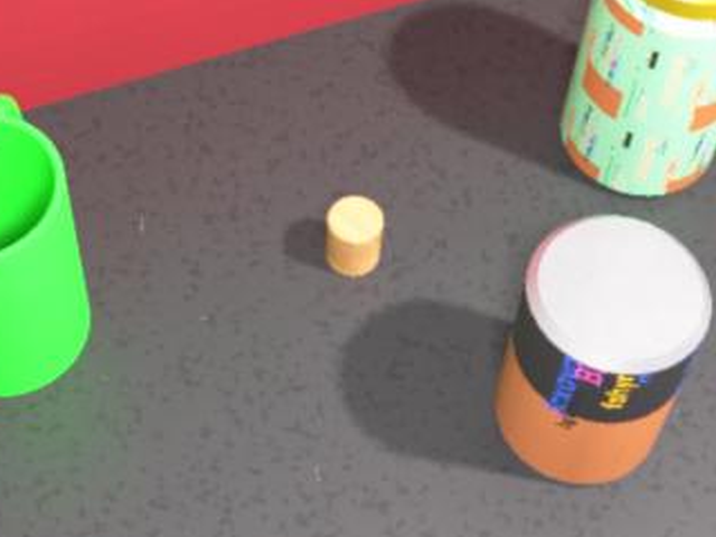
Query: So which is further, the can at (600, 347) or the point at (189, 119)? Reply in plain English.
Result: The point at (189, 119), by depth.
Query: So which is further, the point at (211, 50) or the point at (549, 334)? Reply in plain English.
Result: The point at (211, 50), by depth.
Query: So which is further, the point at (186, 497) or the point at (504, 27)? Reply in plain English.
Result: The point at (504, 27), by depth.
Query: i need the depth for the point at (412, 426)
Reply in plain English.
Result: Around 688mm.
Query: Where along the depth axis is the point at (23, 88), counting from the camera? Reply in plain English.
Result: I'd estimate 760mm.
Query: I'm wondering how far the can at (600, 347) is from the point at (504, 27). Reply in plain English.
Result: About 284mm apart.
